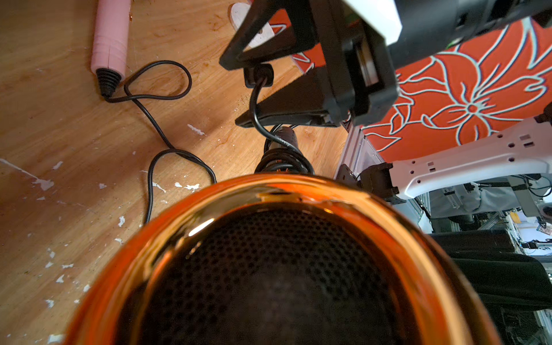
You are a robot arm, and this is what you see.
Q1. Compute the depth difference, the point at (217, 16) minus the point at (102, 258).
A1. about 8.6 in

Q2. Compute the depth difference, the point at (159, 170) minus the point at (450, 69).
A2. about -9.0 in

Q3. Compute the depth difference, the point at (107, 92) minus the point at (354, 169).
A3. about -13.4 in

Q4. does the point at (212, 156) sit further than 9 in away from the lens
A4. yes

